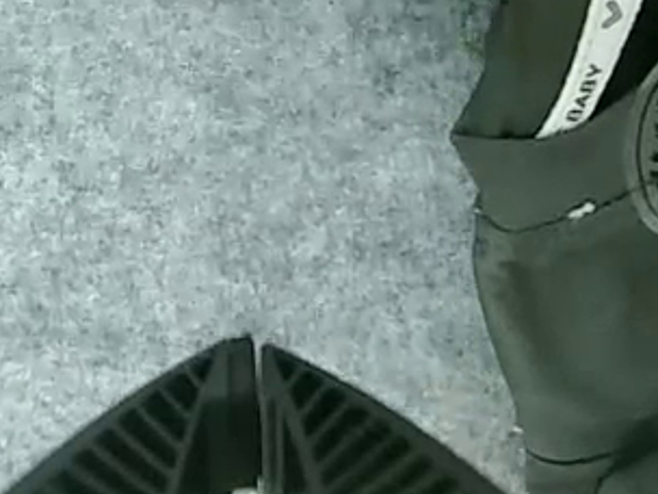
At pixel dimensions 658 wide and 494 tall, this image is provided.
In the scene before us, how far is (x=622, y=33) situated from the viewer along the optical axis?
0.176 meters

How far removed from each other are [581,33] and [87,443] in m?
0.116

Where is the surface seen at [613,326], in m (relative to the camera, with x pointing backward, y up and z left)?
(-0.208, -0.017, -0.060)

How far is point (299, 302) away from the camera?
0.220 m

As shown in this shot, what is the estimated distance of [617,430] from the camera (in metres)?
0.216

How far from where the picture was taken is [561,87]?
7.20 inches

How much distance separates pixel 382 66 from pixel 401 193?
1.12 inches

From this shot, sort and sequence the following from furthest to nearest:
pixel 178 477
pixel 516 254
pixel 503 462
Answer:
pixel 503 462
pixel 516 254
pixel 178 477

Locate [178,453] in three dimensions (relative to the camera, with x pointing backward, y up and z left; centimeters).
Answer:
(-10.9, -2.3, 1.7)

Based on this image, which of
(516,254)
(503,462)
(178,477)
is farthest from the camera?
(503,462)

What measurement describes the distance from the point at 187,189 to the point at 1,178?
4.2 centimetres

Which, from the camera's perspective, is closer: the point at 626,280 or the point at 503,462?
the point at 626,280

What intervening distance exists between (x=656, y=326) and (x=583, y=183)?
0.038 m

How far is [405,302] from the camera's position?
0.220 metres

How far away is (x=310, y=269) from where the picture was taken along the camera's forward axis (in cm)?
21.8

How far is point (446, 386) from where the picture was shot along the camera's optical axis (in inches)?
8.80

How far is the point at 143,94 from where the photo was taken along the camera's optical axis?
0.211 metres

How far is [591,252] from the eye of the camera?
202 mm

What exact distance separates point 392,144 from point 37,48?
80mm

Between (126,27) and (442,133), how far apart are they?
0.072m

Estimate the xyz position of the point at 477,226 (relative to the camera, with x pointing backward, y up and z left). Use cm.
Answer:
(-21.2, 0.5, -3.2)

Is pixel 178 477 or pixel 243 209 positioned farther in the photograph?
pixel 243 209

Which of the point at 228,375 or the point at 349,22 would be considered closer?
the point at 228,375
